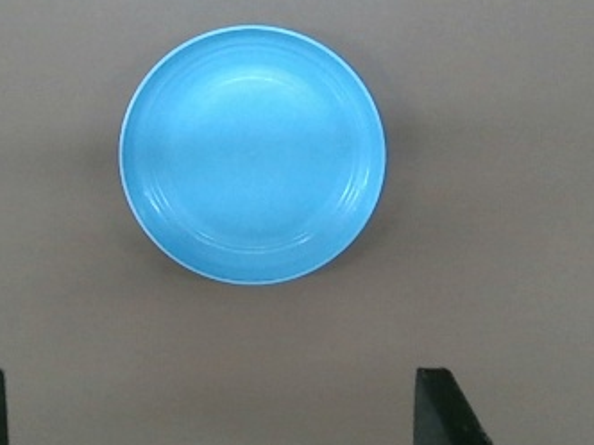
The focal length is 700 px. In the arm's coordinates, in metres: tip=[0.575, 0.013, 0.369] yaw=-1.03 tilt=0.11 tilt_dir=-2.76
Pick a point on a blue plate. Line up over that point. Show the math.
Blue plate: at (253, 142)
Spot straight below the gripper: (250, 109)
Gap right in the picture ≈ 0.001 m
Gap up in the picture ≈ -0.025 m
Picture right, in the arm's axes = (cos(yaw), sin(yaw)) = (cos(-1.03), sin(-1.03)) = (0.515, -0.857)
Picture up, in the arm's axes = (-sin(yaw), cos(yaw)) = (0.857, 0.515)
Move = gap right · picture right + gap up · picture up = 0.001 · (0.515, -0.857) + (-0.025) · (0.857, 0.515) = (-0.021, -0.014) m
New position = tip + move = (0.575, 0.013) + (-0.021, -0.014) = (0.554, -0.001) m
Length of the move = √((-0.021)² + (-0.014)²) = 0.025 m
Lined up already (within 0.02 m)? 0.025 ≥ 0.02, so no
